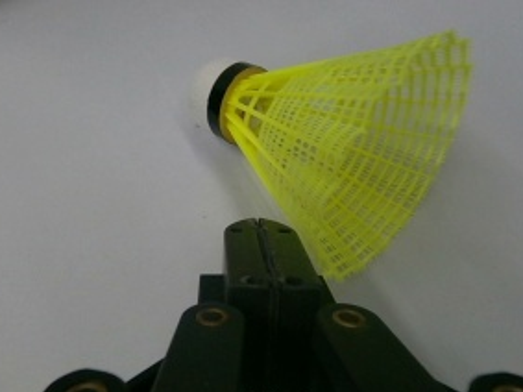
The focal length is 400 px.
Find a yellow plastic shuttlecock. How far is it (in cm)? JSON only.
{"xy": [339, 124], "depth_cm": 8.6}
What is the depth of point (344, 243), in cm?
12.7
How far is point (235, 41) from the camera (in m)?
0.166
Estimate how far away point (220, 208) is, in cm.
13.9
